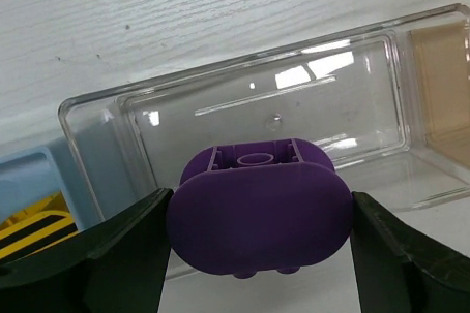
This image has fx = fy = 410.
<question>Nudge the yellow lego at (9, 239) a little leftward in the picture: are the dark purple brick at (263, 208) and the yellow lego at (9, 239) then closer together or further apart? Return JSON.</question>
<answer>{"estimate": "further apart"}</answer>
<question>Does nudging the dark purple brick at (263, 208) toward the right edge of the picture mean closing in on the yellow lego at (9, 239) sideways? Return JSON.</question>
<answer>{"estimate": "no"}</answer>
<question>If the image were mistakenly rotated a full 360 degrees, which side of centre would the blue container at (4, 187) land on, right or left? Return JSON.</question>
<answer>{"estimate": "left"}</answer>
